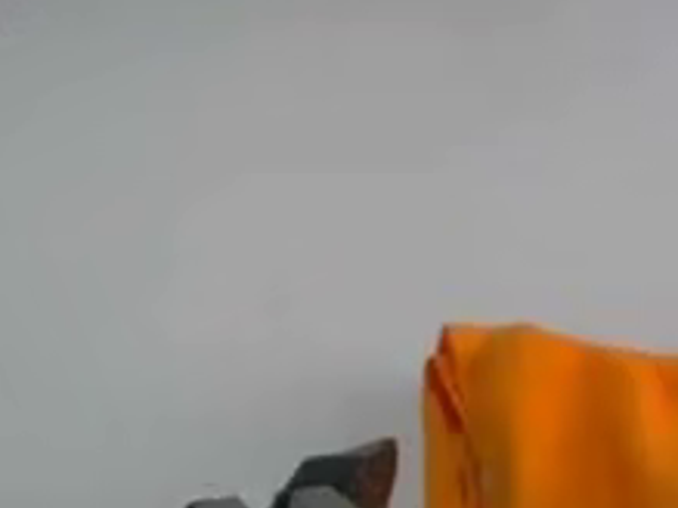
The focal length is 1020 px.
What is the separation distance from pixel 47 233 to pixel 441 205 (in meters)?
0.13

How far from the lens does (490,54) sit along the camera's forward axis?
0.49m

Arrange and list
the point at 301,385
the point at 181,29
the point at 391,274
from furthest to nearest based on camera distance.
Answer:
1. the point at 181,29
2. the point at 391,274
3. the point at 301,385

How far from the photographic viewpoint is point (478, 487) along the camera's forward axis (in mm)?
259

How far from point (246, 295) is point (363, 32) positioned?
0.717 ft

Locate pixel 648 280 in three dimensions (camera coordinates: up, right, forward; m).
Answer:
(-0.009, 0.105, 0.334)

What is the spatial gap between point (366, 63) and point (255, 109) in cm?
6.7

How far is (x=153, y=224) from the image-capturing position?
37.2 cm

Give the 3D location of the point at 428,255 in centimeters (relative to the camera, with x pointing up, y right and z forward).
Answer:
(-0.1, 3.1, 35.2)

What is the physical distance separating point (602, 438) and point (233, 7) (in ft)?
1.15

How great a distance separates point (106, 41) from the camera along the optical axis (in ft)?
1.66

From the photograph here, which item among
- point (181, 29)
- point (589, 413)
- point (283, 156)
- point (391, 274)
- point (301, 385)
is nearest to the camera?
point (589, 413)

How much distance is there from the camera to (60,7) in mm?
538

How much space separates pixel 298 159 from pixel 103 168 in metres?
0.07

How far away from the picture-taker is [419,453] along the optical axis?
276 mm

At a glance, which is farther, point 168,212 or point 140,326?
point 168,212

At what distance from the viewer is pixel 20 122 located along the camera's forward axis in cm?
43.8

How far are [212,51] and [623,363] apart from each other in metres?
0.29

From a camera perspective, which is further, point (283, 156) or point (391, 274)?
point (283, 156)

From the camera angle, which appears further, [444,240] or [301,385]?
[444,240]

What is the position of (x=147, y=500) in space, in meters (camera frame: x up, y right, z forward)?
(-0.061, -0.046, 0.267)

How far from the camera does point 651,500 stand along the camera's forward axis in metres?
0.24

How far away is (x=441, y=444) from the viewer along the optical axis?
274 mm
